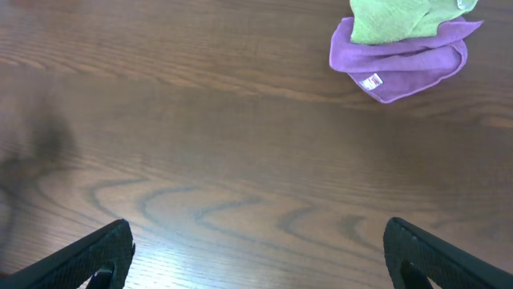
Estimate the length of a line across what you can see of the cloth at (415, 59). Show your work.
Physical span ≈ 22.6 cm
Endpoints: (329, 60), (466, 59)
Apparent span = sqrt((466 - 329)^2 + (60 - 59)^2) = 137 px
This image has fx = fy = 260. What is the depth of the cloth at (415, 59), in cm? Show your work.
Depth = focal length * physical span / apparent span = 260 * 22.6 / 137 = 42.9 cm
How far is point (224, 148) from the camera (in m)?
0.446
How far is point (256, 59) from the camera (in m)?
0.493
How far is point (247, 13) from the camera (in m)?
0.526
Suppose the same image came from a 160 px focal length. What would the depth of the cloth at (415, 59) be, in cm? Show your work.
Depth = focal length * physical span / apparent span = 160 * 22.6 / 137 = 26.4 cm
